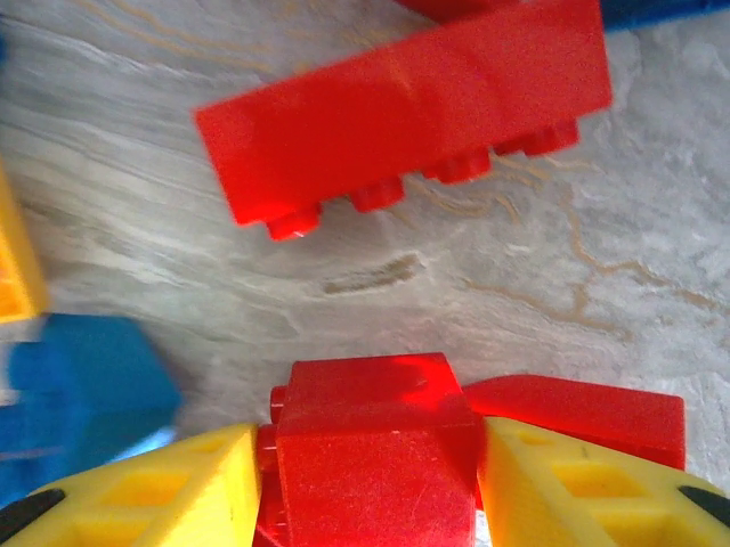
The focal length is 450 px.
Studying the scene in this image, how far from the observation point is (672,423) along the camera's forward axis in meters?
0.091

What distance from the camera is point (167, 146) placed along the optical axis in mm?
98

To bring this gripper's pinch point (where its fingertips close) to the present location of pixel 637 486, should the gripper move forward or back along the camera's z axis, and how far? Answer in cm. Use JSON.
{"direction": "back", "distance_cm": 2.9}

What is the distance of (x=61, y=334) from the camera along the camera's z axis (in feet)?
0.320

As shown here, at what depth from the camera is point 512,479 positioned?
0.241 feet

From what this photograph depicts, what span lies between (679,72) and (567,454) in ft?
0.288

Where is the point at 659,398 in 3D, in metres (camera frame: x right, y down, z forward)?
(0.065, 0.028, 0.098)

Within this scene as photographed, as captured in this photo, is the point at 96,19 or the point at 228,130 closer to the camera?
the point at 228,130

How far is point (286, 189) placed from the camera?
7.1cm

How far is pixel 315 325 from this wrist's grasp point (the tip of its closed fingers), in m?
0.032

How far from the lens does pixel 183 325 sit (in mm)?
109

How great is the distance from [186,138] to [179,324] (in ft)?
0.144

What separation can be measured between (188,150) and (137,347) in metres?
0.047

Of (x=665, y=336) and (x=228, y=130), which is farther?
(x=665, y=336)

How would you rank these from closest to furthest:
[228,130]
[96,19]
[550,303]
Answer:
[228,130] < [96,19] < [550,303]

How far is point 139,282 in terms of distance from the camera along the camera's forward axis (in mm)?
105

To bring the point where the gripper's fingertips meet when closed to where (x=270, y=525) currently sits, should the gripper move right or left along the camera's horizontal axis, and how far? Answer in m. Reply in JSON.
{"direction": "left", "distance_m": 0.021}

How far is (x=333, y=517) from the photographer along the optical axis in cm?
8.6

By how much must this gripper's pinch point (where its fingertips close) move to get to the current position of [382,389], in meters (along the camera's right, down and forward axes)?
(0.002, -0.010, 0.004)

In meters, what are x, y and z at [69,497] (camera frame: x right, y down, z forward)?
(-0.042, 0.032, 0.062)

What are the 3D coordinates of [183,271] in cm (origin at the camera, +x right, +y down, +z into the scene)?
(-4.3, -0.1, 10.5)

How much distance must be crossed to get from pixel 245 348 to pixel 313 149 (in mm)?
60

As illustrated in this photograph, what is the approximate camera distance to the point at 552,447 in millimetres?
76

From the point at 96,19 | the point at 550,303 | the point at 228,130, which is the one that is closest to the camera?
the point at 228,130

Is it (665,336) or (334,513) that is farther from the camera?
(665,336)
